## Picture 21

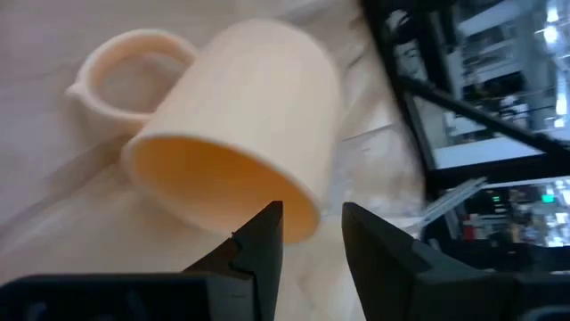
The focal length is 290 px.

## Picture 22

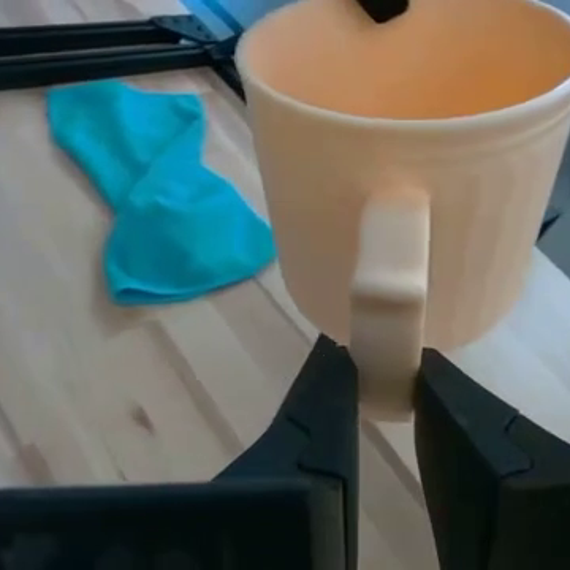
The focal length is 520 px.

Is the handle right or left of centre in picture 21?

Left.

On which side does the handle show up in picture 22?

Right.

